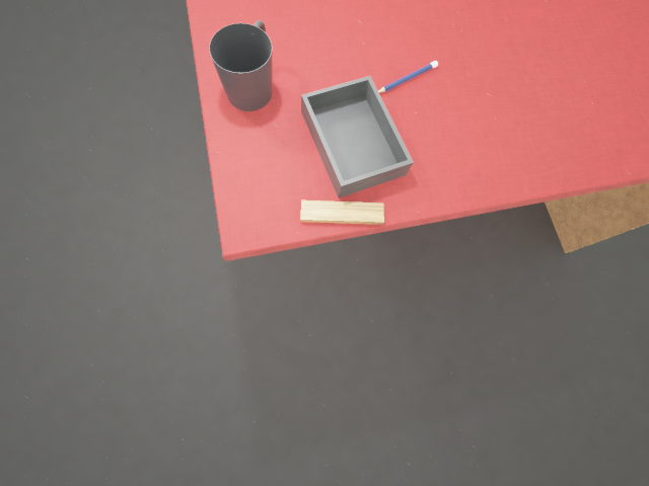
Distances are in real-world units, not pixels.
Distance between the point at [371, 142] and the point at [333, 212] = 5.7 inches
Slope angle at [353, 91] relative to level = 90°
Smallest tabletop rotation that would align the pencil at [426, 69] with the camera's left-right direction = 32°
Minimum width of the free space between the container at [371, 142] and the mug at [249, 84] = 2.1 inches
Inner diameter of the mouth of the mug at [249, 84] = 3.5 inches
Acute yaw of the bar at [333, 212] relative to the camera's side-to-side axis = 1°
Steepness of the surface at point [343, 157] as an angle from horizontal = 0°
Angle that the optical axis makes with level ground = 73°
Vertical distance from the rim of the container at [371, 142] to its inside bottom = 1.5 inches
